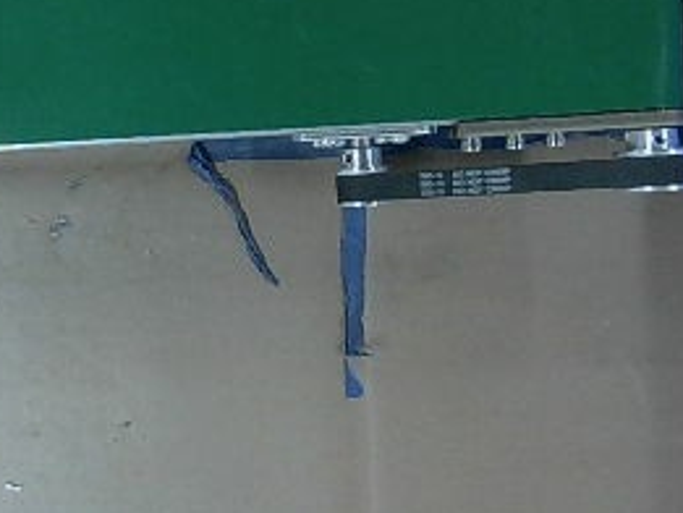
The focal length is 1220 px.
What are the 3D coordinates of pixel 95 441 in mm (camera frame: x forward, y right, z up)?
(490, -100, -75)

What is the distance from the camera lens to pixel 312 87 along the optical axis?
1.353ft

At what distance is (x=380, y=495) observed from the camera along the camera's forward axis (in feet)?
1.617

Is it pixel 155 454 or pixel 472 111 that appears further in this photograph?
pixel 155 454

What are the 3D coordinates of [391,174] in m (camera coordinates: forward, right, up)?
(0.436, 0.018, 0.029)

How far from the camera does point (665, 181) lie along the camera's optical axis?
1.361 feet

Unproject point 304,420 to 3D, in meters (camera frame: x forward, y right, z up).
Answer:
(0.491, -0.015, -0.066)

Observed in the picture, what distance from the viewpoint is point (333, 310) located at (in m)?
0.488

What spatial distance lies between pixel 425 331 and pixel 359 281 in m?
0.033

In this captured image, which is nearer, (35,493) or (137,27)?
(137,27)

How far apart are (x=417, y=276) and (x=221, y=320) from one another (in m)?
0.081

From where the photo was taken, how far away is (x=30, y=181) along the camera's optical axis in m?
0.484

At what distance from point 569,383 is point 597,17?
0.153 metres

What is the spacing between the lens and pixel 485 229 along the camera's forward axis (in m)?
0.487

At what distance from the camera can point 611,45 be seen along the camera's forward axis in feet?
1.354

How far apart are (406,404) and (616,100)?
152 millimetres

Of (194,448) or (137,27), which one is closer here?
(137,27)

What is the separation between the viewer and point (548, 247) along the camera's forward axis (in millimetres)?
488

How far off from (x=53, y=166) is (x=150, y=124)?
0.287ft

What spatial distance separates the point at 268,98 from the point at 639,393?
0.197 metres

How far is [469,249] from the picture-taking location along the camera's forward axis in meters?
0.488
